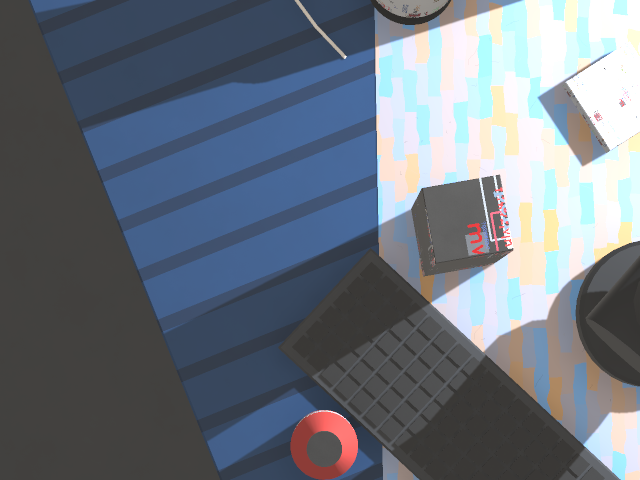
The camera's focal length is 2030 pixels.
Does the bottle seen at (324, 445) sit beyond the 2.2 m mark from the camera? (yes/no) no
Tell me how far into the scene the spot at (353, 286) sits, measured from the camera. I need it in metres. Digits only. 1.93
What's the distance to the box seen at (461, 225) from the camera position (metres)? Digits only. 1.74
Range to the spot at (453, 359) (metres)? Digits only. 1.92
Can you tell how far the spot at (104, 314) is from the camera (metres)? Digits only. 2.56
